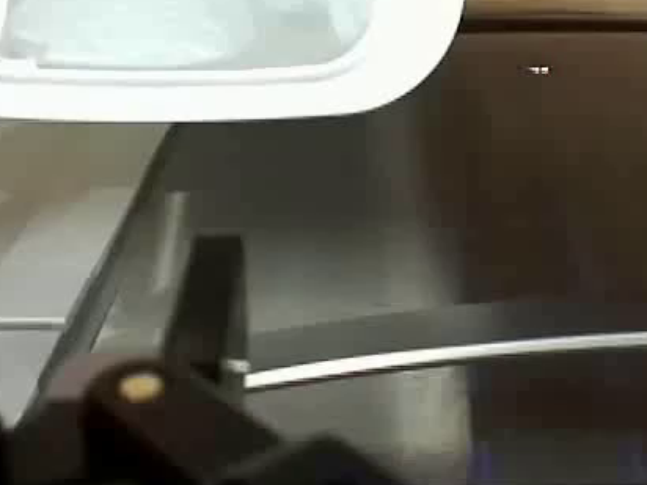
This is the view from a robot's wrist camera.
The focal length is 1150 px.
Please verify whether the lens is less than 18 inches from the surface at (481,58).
no
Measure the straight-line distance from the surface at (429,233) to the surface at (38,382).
11.1 inches
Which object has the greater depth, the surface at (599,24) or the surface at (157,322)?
the surface at (599,24)
